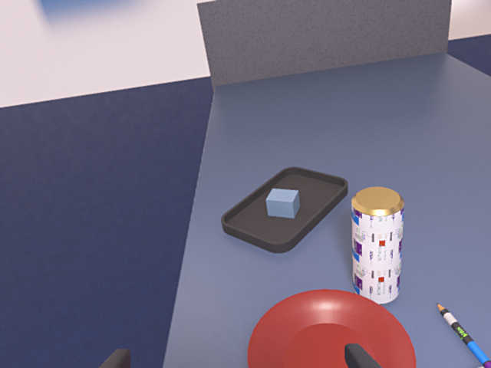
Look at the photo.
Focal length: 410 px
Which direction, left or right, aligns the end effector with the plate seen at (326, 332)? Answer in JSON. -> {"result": "right"}
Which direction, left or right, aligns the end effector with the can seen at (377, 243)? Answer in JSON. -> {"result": "right"}
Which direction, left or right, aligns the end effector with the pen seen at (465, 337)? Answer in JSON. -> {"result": "right"}
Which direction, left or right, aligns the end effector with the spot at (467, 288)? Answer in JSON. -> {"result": "right"}
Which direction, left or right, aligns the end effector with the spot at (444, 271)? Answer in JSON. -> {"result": "right"}
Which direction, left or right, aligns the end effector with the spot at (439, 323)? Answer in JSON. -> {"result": "right"}
